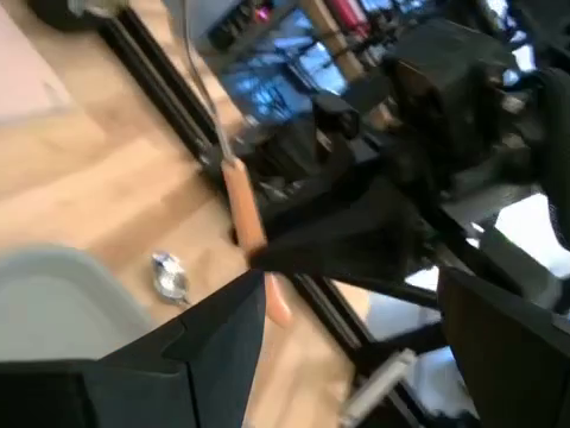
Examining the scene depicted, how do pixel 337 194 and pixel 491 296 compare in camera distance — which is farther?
pixel 337 194

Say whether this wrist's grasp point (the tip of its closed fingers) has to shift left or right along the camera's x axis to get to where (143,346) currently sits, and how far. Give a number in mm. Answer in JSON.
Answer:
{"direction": "left", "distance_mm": 43}

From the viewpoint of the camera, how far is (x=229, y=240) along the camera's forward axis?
0.553 metres

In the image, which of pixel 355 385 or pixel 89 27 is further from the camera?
pixel 355 385

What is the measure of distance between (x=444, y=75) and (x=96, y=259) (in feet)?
1.190

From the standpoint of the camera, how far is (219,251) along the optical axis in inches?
20.80

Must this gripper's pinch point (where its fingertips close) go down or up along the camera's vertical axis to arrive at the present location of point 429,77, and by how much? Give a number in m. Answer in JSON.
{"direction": "up", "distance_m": 0.076}

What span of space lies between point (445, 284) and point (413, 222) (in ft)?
0.246

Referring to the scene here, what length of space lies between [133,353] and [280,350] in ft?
1.640

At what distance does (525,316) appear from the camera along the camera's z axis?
0.070 m

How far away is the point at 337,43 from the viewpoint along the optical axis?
5.299 feet

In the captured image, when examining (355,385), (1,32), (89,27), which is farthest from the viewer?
(355,385)

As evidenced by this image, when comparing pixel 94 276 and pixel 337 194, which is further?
pixel 94 276

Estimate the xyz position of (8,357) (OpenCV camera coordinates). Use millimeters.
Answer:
(-208, 109, 306)

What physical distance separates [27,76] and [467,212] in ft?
1.463

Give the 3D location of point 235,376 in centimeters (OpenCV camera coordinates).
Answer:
(-1.0, 3.3, 8.0)

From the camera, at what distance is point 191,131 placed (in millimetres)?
575

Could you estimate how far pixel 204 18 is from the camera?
2.473 metres

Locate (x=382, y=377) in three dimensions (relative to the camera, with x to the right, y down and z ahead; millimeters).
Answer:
(152, 253, 580)

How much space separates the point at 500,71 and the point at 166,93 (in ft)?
1.678

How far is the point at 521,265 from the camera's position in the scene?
5.53 inches

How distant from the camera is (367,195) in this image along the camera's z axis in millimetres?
184

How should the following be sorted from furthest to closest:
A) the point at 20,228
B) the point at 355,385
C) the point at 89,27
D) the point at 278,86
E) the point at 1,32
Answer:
the point at 278,86 → the point at 355,385 → the point at 89,27 → the point at 1,32 → the point at 20,228

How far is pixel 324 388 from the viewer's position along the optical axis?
0.569 metres

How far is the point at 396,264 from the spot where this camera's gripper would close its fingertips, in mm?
84

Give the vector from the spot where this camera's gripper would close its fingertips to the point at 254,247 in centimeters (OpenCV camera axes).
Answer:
(-3.3, -0.4, 7.7)
